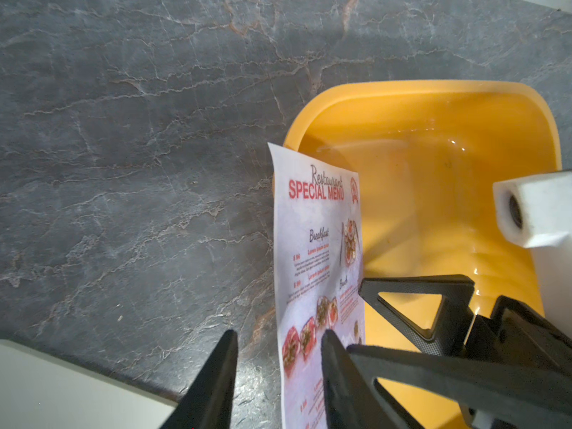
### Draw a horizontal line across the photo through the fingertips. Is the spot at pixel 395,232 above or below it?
Above.

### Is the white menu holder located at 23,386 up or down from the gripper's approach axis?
Down.

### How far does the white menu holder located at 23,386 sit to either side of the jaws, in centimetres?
15.6 centimetres left.

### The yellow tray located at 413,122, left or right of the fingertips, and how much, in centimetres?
12.4 centimetres right.

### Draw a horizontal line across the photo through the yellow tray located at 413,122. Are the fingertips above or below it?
Below.

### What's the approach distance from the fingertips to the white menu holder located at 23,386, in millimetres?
Approx. 23 millimetres.

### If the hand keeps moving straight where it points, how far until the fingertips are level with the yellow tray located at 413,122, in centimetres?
Approx. 16.4 centimetres.

